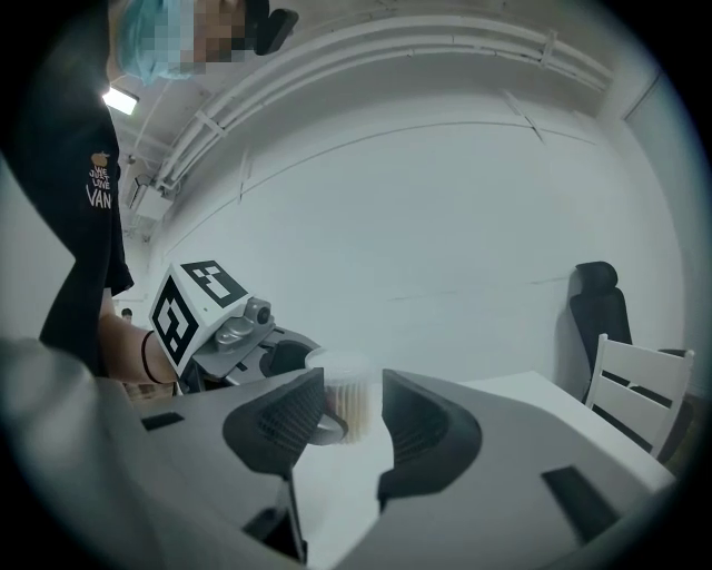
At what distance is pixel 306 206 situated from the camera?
40.13 inches

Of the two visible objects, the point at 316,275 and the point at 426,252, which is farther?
the point at 316,275

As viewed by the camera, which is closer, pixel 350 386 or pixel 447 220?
pixel 350 386

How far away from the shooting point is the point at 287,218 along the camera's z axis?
1.063m

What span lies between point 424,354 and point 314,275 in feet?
2.393

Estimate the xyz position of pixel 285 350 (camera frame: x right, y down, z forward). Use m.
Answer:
(-0.075, 0.070, 0.168)

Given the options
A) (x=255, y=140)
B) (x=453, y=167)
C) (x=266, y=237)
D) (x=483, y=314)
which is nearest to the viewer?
(x=483, y=314)

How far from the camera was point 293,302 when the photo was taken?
3.285 feet

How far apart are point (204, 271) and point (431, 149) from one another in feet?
3.923

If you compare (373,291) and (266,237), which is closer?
(373,291)

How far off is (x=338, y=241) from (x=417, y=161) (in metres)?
0.661

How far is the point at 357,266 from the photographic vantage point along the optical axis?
882 millimetres

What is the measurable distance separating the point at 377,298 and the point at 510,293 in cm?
66.2

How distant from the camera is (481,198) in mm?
697

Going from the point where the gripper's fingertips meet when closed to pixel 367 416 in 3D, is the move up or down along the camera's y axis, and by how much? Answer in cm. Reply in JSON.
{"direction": "down", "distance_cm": 5.8}

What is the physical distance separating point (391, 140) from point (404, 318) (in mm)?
1094

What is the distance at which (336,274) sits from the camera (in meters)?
0.918

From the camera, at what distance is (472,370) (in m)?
0.667

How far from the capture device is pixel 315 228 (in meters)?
0.983

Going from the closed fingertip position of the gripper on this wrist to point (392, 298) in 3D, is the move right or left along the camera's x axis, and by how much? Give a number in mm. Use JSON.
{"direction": "right", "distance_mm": 193}

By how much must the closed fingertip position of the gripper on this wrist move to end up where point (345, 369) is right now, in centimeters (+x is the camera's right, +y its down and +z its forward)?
(-0.1, 1.6, 2.3)

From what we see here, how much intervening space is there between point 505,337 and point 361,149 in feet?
4.488

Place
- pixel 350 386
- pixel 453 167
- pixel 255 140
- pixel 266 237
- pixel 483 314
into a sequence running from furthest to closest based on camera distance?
pixel 255 140
pixel 266 237
pixel 453 167
pixel 483 314
pixel 350 386

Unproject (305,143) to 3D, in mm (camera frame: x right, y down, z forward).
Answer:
(-400, -1158, 1095)

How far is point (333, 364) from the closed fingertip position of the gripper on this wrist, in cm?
3.4

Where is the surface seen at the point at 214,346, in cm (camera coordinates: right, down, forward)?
(-11.1, 4.8, 10.5)

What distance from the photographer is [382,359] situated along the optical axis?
81.1 centimetres
